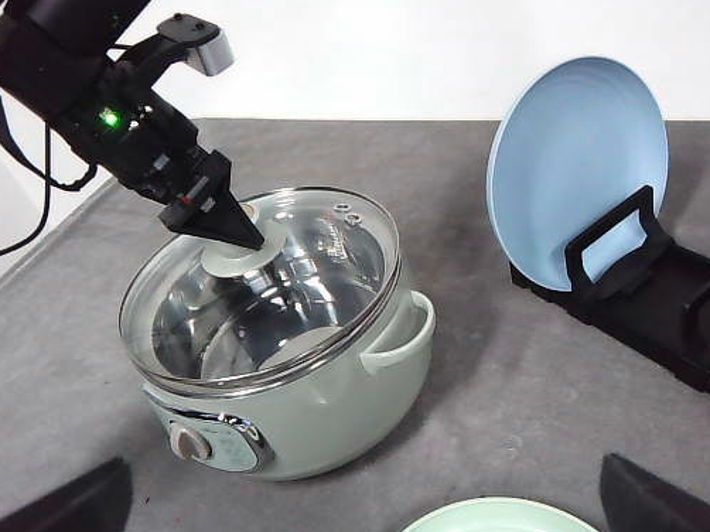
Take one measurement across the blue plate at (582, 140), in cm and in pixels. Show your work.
True span ≈ 19.1 cm
Edges: (498, 234), (653, 97)
Span in the image = √((653 - 498)² + (234 - 97)²) = 207 px
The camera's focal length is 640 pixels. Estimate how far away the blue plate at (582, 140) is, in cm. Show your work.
Distance = focal length × true span / span in the image = 640 × 19.1 / 207 = 59.1 cm
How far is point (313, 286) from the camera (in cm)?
61.7
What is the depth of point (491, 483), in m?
0.502
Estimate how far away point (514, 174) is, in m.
0.549
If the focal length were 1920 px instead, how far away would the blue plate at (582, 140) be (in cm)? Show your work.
Distance = focal length × true span / span in the image = 1920 × 19.1 / 207 = 177.2 cm
